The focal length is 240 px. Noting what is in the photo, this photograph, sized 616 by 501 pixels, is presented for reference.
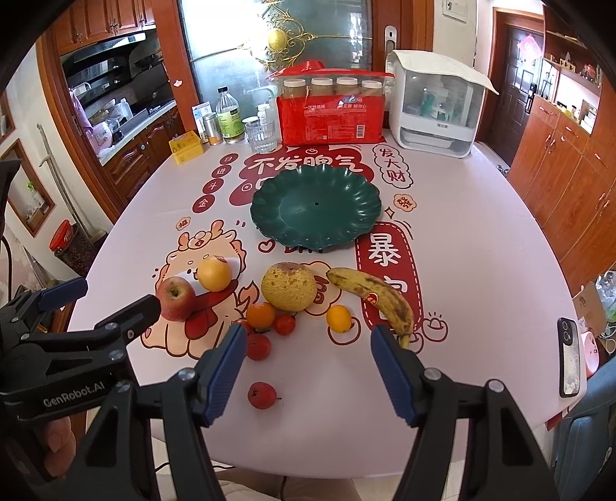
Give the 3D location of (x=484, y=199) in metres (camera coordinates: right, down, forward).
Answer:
(0.431, -0.162, 0.444)

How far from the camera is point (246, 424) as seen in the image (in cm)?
23.4

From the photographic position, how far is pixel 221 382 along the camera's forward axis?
8.0 cm

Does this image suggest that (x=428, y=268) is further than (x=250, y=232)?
No

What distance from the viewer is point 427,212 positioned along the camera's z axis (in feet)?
1.383

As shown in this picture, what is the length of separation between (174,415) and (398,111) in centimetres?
69.0

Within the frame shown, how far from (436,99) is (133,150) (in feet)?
5.624

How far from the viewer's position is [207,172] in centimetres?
56.7

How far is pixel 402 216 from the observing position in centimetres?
41.7

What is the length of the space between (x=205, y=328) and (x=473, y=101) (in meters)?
0.804

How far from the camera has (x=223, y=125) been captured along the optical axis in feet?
1.990

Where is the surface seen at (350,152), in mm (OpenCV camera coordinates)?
(110, -301, 570)

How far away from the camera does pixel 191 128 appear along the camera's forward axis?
688mm

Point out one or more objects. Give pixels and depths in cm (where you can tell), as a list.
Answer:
- dark green scalloped plate (315, 205): 43.4 cm
- spotted yellow pear (289, 287): 28.1 cm
- phone (569, 357)
- banana (375, 295): 29.6 cm
- red apple (176, 298): 28.7 cm
- mandarin (260, 315): 28.5 cm

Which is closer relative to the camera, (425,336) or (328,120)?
(425,336)

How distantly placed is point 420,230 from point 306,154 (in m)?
0.359

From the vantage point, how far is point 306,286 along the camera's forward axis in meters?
0.288

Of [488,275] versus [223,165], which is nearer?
[488,275]
